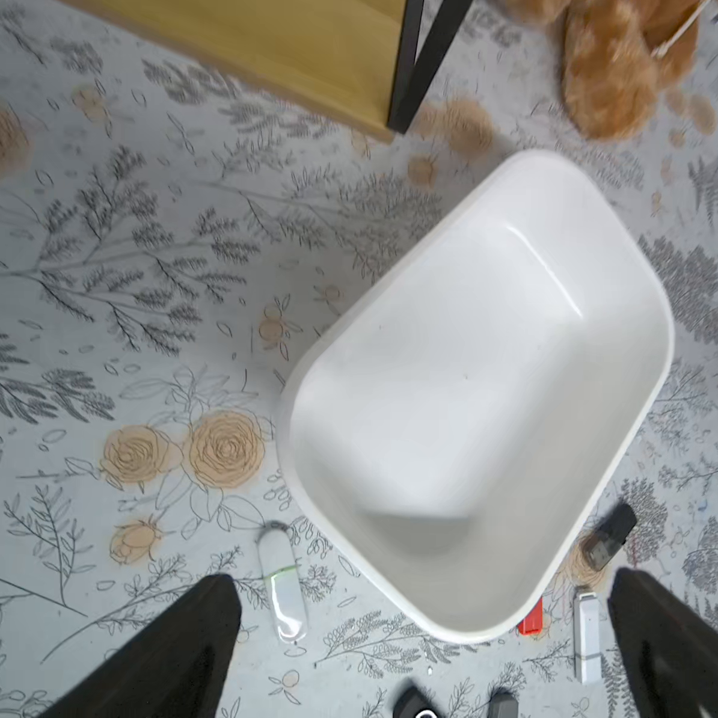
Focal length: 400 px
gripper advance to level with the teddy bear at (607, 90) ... 30.0 cm
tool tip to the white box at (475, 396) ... 19.2 cm
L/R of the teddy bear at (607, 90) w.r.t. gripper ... right
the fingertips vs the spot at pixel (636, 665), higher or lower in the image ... higher
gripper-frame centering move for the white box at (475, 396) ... right by 4.5 cm and down by 6.2 cm
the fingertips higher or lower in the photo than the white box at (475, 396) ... lower
